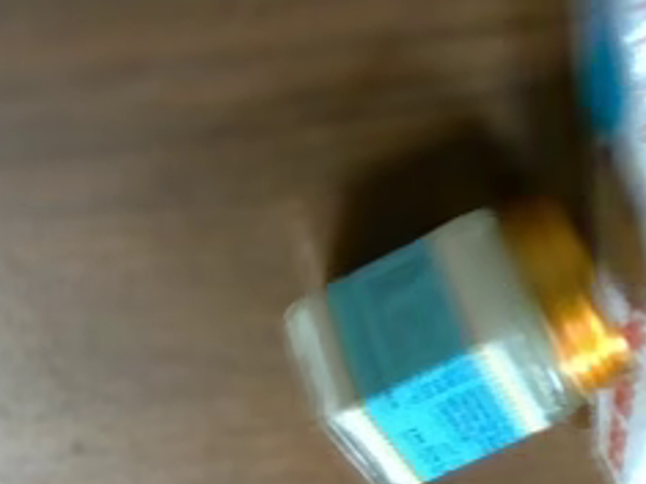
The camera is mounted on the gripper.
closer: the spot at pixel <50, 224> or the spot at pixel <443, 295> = The spot at pixel <443, 295>
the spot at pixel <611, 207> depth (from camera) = 152 mm
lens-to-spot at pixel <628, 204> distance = 143 mm
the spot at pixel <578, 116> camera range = 160 mm
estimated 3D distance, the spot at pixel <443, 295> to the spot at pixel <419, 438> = 24 mm
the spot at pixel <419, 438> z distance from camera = 143 mm
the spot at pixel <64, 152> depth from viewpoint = 162 mm
